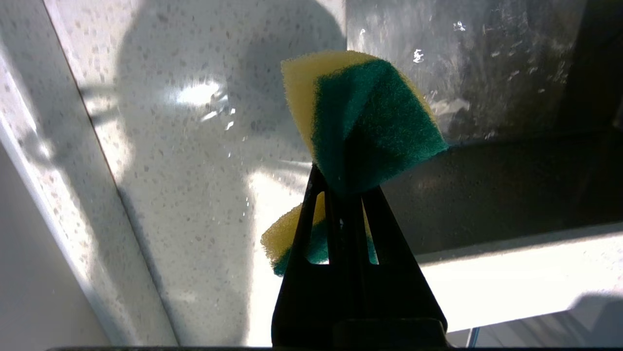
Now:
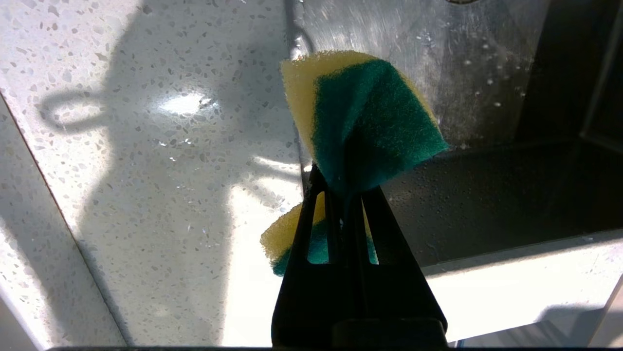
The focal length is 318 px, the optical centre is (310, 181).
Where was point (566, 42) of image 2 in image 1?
[606, 25]
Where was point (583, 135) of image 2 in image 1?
[617, 124]
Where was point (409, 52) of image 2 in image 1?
[442, 35]
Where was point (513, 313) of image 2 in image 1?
[547, 298]
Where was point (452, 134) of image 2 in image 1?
[481, 120]
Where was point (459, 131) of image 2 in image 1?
[488, 117]
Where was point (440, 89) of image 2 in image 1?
[471, 74]
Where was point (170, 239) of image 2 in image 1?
[215, 209]
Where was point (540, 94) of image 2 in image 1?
[574, 81]
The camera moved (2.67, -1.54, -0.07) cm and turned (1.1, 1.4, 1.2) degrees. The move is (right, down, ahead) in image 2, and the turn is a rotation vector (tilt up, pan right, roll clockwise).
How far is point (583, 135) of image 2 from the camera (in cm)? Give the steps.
Match in image 1: (617, 124)
Lens distortion: small
With the camera's turn undone = (617, 124) rotated by (-1.1, -1.4, -1.2) degrees = (600, 125)
Shift in x = 600 - 583 = 17 px
Pixels from centre = 600 - 310 = 290 px
Depth = (focal length * move right - pixels from centre * move ahead) / shift = (318 * 2.67 - 290 * (-0.07)) / 17 = (849.06 - (-20.3)) / 17 = 869.36 / 17 = 51.1 cm
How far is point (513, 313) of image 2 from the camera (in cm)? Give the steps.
Match in image 1: (547, 298)
Lens distortion: small
With the camera's turn undone = (547, 298) rotated by (-1.1, -1.4, -1.2) degrees = (539, 298)
Shift in x = 539 - 513 = 26 px
Pixels from centre = 539 - 310 = 229 px
Depth = (focal length * move right - pixels from centre * move ahead) / shift = (318 * 2.67 - 229 * (-0.07)) / 26 = (849.06 - (-16.03)) / 26 = 865.09 / 26 = 33.3 cm
